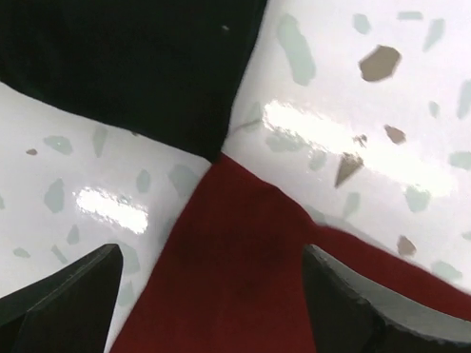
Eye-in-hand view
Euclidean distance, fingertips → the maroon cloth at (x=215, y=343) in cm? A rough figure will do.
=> approx. 7 cm
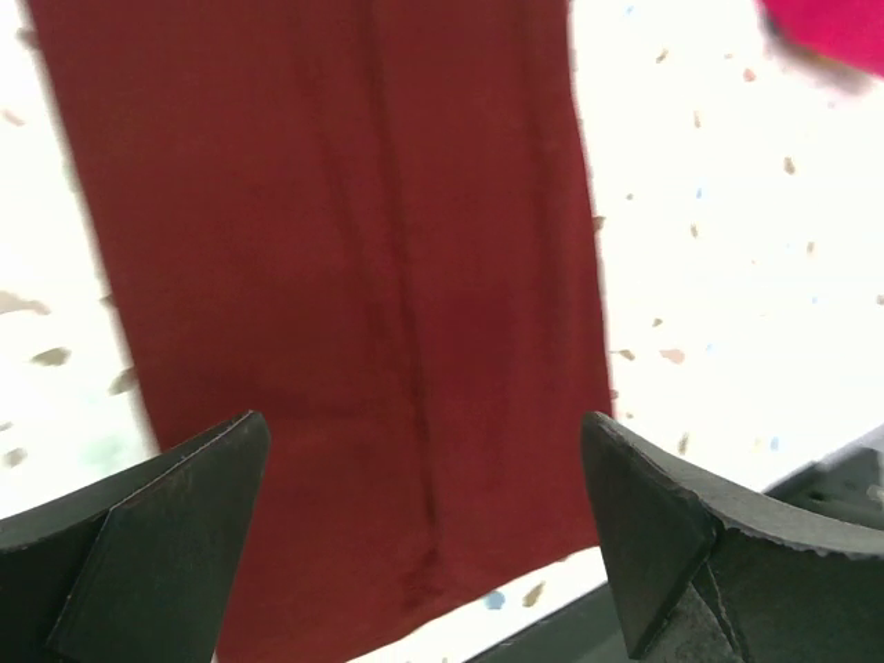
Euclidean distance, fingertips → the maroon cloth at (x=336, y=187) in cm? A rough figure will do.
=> approx. 14 cm
